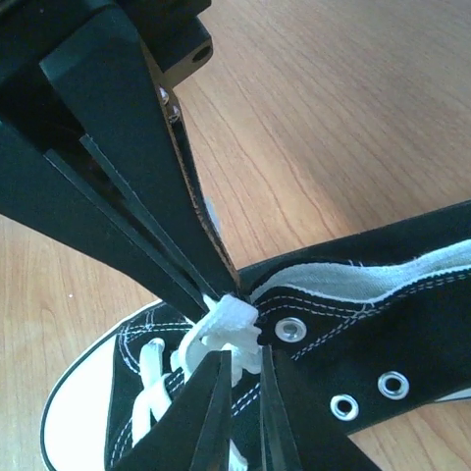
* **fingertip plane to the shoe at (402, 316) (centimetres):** 2.5
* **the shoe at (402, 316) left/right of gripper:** right
